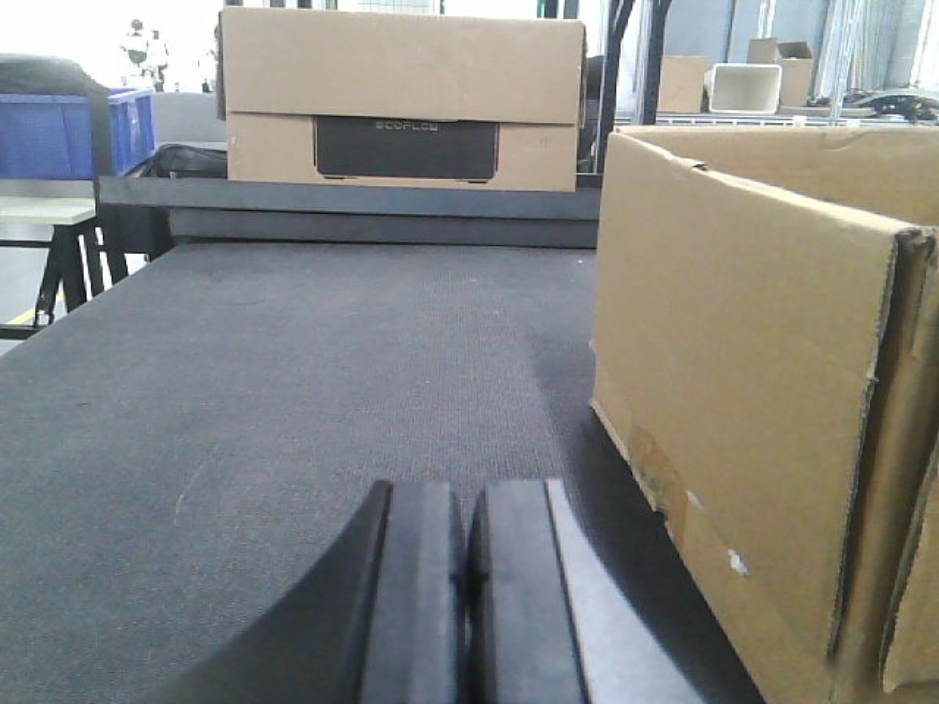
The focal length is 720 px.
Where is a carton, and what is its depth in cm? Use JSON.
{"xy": [363, 99], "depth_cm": 91.0}
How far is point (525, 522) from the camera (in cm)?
8.9
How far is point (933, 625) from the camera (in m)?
0.208
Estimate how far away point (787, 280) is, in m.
0.240
